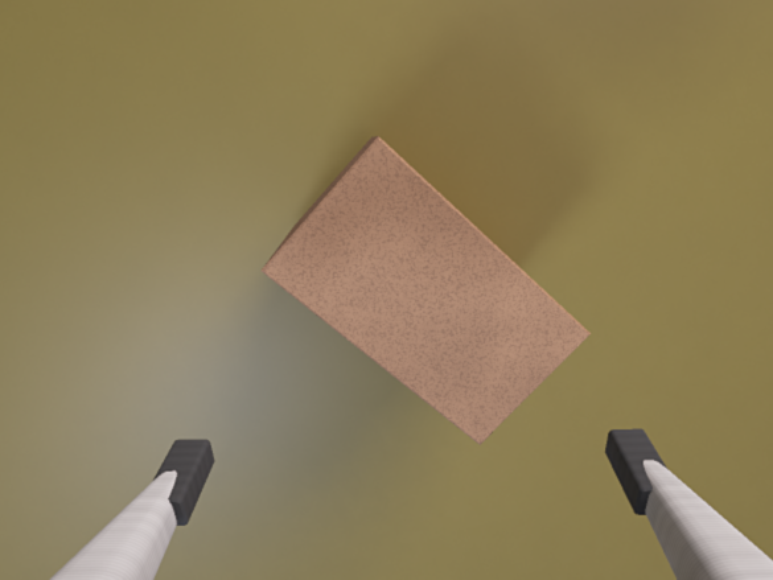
Counting only the direction the gripper points, the box seen at (423, 292) is ahead of the jaw tips by 6.7 cm.
The side-to-side move that centers the gripper on the box seen at (423, 292) is 0.6 cm right.
To reach pixel (264, 556), the hand has to go left.
The lateral offset of pixel (50, 352) from the gripper fingertips is 19.2 cm left.
